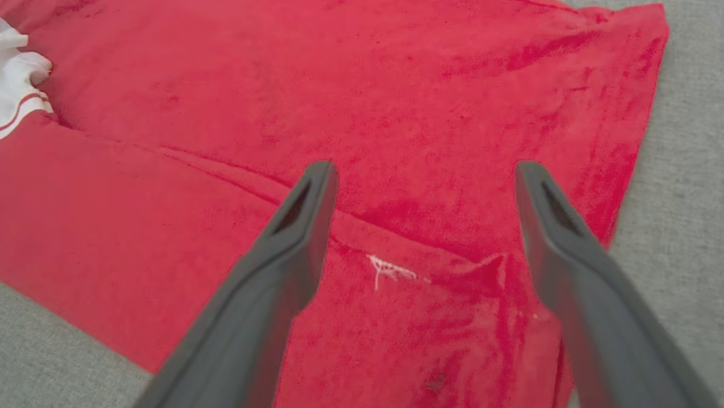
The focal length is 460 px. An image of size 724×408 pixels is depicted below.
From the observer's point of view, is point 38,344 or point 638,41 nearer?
point 638,41

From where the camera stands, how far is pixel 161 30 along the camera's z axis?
0.293 m

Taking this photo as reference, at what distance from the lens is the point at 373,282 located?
0.581 feet

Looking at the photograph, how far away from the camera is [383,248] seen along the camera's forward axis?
0.180m

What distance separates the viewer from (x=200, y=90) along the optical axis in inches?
10.02

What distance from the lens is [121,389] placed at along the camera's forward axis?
0.657ft

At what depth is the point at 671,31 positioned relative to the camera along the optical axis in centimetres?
20.1

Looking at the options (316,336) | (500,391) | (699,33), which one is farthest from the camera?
(699,33)

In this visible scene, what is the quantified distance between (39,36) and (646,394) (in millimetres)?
394

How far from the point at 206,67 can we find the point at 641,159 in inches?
9.12

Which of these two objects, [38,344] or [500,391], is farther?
[38,344]

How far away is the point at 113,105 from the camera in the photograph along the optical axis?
0.267 meters

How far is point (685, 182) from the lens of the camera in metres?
0.167

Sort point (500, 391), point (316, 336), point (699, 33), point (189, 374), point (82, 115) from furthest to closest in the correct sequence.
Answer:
point (82, 115), point (699, 33), point (316, 336), point (500, 391), point (189, 374)

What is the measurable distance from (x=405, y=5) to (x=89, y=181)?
19.1 centimetres

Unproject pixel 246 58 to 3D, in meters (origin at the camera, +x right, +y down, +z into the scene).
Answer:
(-0.066, -0.083, 0.260)

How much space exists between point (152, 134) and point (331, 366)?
157 mm

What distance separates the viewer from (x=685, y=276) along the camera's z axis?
0.154m

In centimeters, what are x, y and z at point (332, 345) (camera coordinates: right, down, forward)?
(-1.0, 5.0, 17.2)

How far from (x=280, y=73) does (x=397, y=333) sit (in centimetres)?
15.2

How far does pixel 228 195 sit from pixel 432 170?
0.093 m

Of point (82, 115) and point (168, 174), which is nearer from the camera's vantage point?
point (168, 174)

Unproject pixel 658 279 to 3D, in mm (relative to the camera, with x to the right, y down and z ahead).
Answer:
(108, 28, 156)
